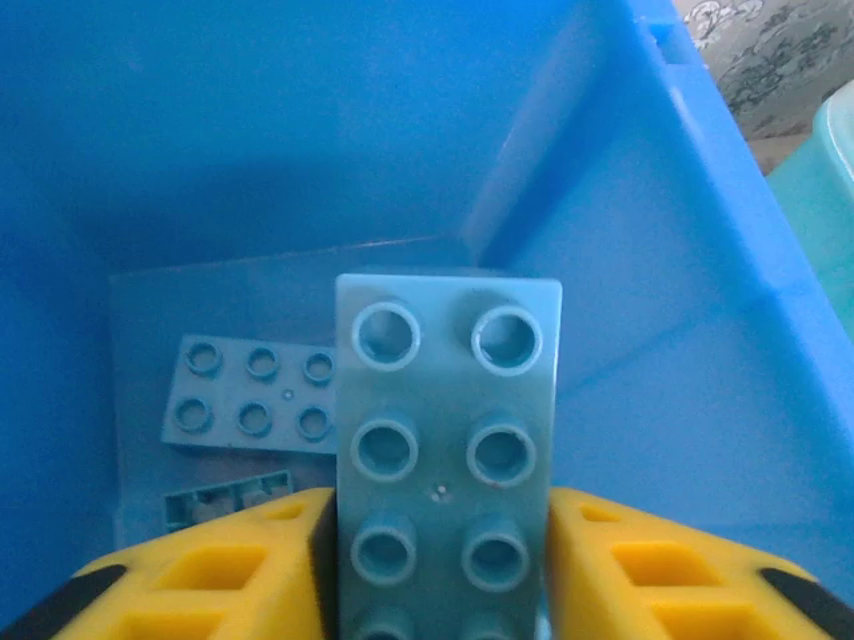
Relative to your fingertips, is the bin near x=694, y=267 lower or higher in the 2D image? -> The bin near x=694, y=267 is higher in the 2D image.
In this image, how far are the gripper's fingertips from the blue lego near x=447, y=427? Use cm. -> The fingertips are 2.6 centimetres from the blue lego near x=447, y=427.
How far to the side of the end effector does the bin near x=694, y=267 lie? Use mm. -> I'd say 48 millimetres to the right.
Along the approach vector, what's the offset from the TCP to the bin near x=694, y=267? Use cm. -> 2.6 centimetres in the pointing direction.
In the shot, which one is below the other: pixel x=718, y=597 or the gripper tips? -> Pixel x=718, y=597 appears below the gripper tips in the shot.
